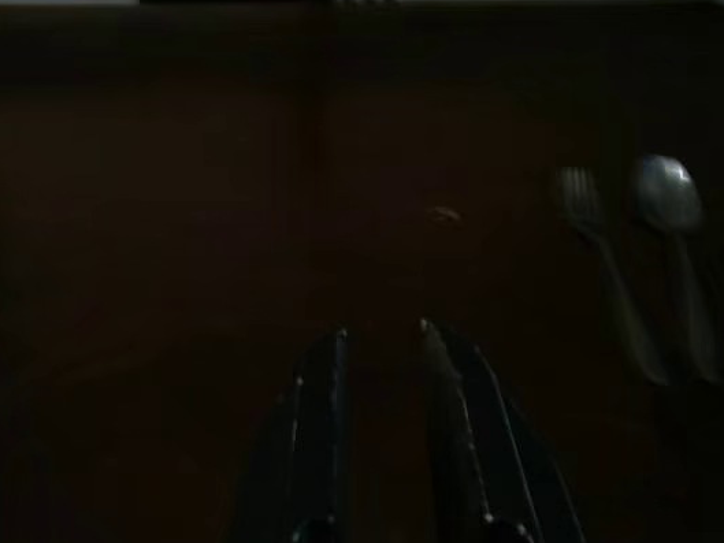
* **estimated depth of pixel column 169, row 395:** 8.5 in
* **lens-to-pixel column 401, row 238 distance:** 12.0 in
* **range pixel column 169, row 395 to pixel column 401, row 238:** 5.8 in
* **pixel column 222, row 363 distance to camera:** 9.0 in
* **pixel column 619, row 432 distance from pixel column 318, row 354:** 6.5 in
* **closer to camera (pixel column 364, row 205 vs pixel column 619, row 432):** pixel column 619, row 432
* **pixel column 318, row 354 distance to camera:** 3.9 in
